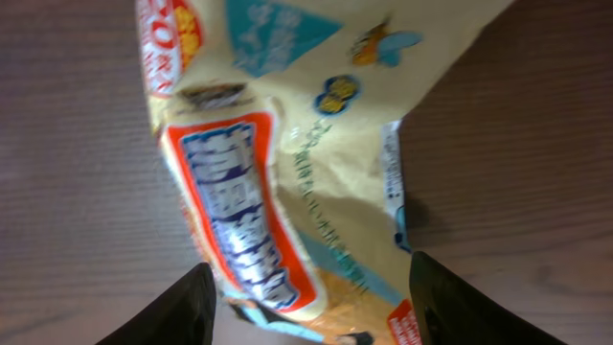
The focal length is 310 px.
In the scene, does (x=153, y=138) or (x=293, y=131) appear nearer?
(x=293, y=131)

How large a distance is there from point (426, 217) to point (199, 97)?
154 mm

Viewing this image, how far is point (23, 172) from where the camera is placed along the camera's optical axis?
0.510 ft

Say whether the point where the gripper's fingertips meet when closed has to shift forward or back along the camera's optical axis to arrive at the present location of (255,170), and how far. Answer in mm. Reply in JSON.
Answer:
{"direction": "forward", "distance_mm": 19}

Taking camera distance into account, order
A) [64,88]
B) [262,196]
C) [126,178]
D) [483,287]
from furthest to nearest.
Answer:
[483,287]
[126,178]
[64,88]
[262,196]

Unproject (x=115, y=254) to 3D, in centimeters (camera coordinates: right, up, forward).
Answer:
(-11.2, -4.9, 18.3)

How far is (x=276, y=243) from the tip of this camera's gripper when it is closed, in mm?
35

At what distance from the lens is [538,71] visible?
0.157 metres

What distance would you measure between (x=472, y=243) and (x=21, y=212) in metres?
0.268

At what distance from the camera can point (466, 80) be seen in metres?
0.156

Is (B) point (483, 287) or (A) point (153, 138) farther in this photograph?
(B) point (483, 287)

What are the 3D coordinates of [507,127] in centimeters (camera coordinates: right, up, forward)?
(11.2, 2.4, 16.9)

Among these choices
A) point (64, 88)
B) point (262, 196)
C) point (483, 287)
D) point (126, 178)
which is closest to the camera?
point (262, 196)

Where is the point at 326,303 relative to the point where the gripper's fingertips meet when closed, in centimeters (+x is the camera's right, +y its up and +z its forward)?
(1.0, -2.1, 3.6)

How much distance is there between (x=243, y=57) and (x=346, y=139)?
0.069 meters

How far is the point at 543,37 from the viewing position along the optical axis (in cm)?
15.0

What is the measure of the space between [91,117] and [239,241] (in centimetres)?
9.9

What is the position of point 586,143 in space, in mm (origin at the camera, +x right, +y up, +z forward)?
(164, 16, 178)

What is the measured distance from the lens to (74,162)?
156mm

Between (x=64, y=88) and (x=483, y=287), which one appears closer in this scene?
(x=64, y=88)

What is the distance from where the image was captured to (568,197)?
19.5 centimetres

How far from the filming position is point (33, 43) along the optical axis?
13.1cm

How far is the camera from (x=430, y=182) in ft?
0.593

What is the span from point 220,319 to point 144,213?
0.096 metres

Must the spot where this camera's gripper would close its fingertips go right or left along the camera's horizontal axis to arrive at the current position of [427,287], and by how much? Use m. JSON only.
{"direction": "right", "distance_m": 0.033}

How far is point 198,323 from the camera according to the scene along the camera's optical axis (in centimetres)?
8.3
